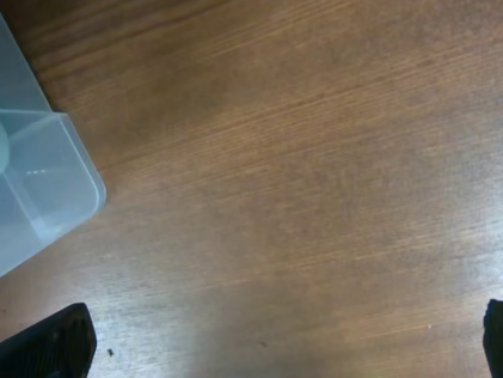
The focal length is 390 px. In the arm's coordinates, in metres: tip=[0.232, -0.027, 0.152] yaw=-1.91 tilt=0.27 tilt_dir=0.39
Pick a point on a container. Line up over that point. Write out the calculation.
Container: pixel (2, 188)
Going straight down, the gripper lands at: (327, 181)
Offset right in the picture ~ -0.249 m
Offset up in the picture ~ -0.018 m
Picture right, in the arm's axes = (cos(yaw), sin(yaw)) = (cos(-1.91), sin(-1.91)) = (-0.333, -0.943)
Picture up, in the arm's axes = (-sin(yaw), cos(yaw)) = (0.943, -0.333)
Move = offset right * picture right + offset up * picture up = -0.249 * (-0.333, -0.943) + (-0.018) * (0.943, -0.333) = (0.066, 0.241) m
Target = tip + move = (0.232, -0.027) + (0.066, 0.241) = (0.298, 0.214) m
Distance to move = sqrt(0.066**2 + 0.241**2) = 0.250 m
Already lined up (within 0.02 m)? 0.250 >= 0.02, so no
